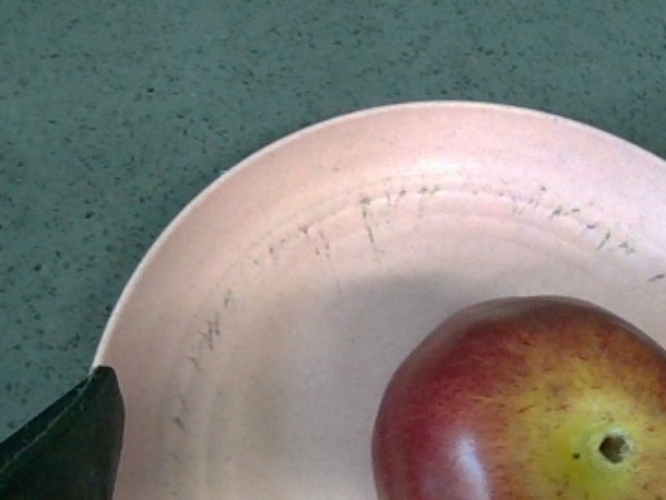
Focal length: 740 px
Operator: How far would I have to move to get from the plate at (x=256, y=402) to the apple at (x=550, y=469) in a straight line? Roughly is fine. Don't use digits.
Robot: Ten centimetres.
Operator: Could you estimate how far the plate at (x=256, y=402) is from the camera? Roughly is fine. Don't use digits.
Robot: Twenty-two centimetres.
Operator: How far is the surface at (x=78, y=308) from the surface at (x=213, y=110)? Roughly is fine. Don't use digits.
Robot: Nine centimetres.
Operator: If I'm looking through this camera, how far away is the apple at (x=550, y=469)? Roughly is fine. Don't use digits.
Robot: Fifteen centimetres.
